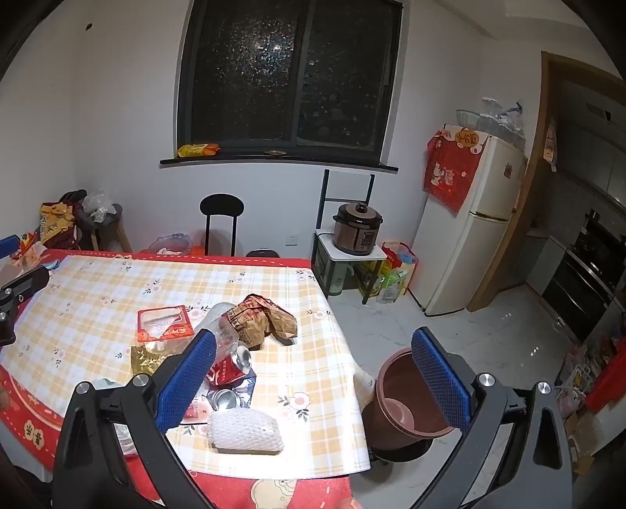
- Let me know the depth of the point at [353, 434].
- 32.9cm
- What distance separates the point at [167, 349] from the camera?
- 39.7cm
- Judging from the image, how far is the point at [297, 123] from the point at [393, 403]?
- 156.0cm
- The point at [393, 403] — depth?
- 61.9cm
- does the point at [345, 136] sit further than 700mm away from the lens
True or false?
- true
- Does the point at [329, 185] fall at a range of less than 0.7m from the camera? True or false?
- false
